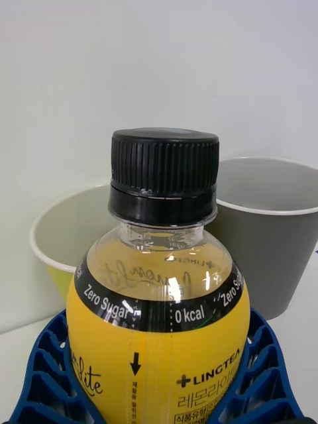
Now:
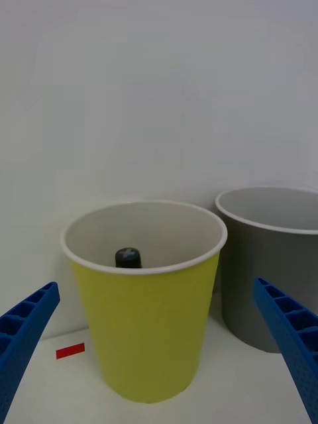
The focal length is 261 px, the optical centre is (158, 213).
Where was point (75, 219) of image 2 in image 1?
[46, 213]
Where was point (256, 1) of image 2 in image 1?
out of view
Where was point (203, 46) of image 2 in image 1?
[173, 6]
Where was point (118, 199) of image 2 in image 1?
[92, 185]
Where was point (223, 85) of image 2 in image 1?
[199, 51]
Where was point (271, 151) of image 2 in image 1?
[252, 122]
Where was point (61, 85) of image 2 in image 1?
[12, 64]
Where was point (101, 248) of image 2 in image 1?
[79, 237]
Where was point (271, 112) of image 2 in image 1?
[252, 79]
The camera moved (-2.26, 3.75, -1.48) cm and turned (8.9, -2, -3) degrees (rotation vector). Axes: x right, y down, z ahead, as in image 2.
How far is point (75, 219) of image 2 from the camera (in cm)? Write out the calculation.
In image 1: (46, 213)
Lens distortion: small
Corrected for the turn = (46, 213) rotated by (-8.9, 2, 3) degrees = (55, 248)
Disparity in y = 248 - 219 = 29 px
Pixels from centre = 248 - 213 = 35 px
Depth = (focal length * move down - pixels from centre * move ahead) / disparity = (261 * 3.75 - 35 * (-1.48)) / 29 = (978.75 - (-51.8)) / 29 = 1030.55 / 29 = 35.5 cm
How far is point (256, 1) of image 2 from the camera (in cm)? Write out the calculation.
In image 1: out of view, so can't triangulate
Depth: about 40.1 cm
